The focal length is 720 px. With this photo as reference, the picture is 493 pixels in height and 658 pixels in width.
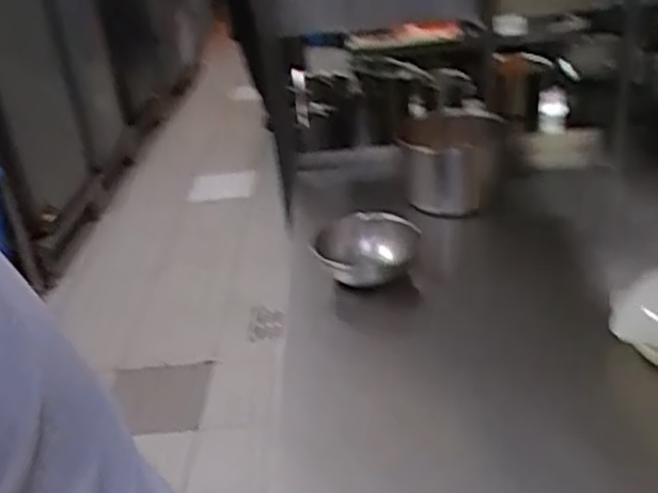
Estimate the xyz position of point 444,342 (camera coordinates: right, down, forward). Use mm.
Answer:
(153, 126, 947)

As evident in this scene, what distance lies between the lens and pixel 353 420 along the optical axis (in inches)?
39.10

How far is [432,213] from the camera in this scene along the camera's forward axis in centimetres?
126.0

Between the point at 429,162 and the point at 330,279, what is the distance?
0.309m

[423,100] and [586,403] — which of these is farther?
[423,100]

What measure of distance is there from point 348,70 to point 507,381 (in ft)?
3.961

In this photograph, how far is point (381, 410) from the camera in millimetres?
976

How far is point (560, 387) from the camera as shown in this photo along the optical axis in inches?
34.08

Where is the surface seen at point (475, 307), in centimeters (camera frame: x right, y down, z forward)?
(19.7, 8.3, 96.1)

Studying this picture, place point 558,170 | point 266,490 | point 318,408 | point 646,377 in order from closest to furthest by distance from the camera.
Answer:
1. point 646,377
2. point 266,490
3. point 318,408
4. point 558,170

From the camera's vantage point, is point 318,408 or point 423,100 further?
point 423,100

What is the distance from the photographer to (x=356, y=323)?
101.2 centimetres

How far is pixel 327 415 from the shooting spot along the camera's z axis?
101.6 centimetres

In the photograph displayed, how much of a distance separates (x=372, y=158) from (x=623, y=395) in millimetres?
717

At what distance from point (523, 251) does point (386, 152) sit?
33.7 centimetres

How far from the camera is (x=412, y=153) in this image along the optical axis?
1252 mm

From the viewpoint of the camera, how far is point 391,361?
3.241 ft

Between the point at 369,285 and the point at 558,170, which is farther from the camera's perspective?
the point at 558,170

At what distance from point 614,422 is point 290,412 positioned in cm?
44.3

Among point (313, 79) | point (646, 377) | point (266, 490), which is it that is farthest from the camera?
point (313, 79)

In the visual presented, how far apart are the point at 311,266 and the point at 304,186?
0.443 meters

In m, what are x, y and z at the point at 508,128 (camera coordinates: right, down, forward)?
(0.331, -0.217, 1.313)

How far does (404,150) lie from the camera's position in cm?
127.2
